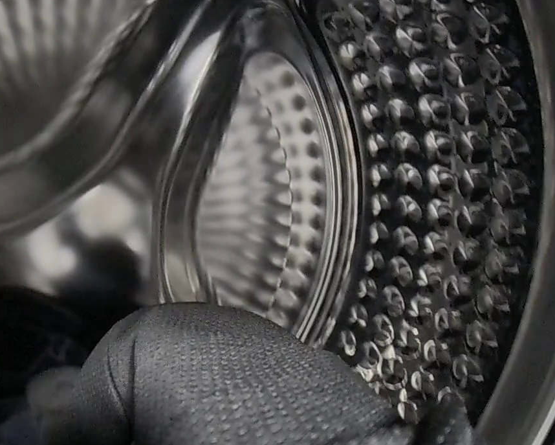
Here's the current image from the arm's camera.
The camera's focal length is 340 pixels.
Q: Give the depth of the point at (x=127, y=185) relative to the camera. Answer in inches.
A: about 7.4 inches
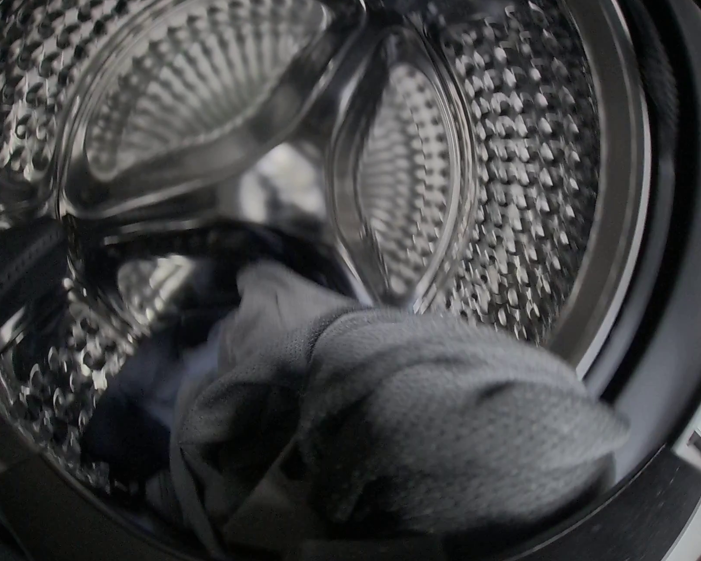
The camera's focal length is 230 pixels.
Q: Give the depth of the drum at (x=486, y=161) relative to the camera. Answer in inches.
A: about 9.5 inches
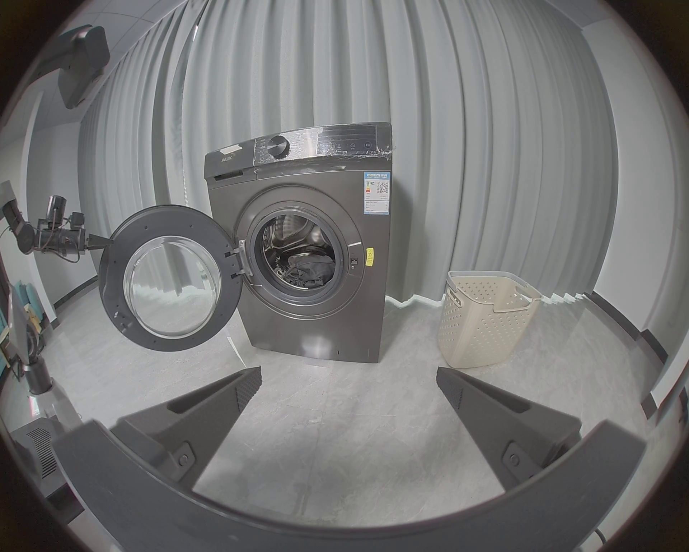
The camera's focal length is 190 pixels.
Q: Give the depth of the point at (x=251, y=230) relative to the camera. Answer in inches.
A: about 21.9 inches
